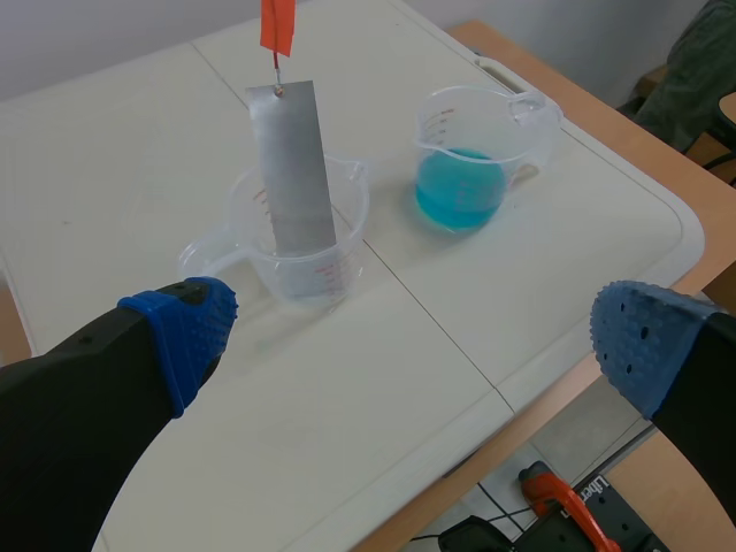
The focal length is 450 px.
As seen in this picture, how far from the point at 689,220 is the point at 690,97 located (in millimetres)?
981

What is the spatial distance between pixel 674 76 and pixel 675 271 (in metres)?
1.07

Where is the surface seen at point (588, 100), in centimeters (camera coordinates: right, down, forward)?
(40.9, -34.9, 84.7)

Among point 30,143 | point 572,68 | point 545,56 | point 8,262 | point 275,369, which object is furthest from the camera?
point 572,68

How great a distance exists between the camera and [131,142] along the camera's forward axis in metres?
0.44

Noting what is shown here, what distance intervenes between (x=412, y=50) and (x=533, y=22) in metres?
0.82

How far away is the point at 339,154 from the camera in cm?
43.8

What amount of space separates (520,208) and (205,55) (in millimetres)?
396

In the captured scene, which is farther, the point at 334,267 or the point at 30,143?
the point at 30,143

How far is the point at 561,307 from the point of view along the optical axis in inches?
13.81

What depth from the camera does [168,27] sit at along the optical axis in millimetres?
649

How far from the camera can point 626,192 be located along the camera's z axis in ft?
1.37

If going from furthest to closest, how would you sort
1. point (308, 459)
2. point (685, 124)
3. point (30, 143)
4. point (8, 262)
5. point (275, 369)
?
point (685, 124) → point (30, 143) → point (8, 262) → point (275, 369) → point (308, 459)

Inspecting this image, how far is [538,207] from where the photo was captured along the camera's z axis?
16.00 inches

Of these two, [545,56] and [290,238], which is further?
[545,56]

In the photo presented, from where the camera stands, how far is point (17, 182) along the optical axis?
405 mm

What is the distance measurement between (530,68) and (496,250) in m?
0.69

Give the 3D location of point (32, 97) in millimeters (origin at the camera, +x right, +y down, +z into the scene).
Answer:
(-354, -197, 467)

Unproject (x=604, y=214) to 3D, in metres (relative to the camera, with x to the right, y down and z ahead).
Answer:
(0.208, -0.063, 0.403)

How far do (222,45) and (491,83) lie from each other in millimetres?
316

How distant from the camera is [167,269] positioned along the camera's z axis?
0.36 meters

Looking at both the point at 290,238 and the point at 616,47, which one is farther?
the point at 616,47

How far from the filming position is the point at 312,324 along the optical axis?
0.34m
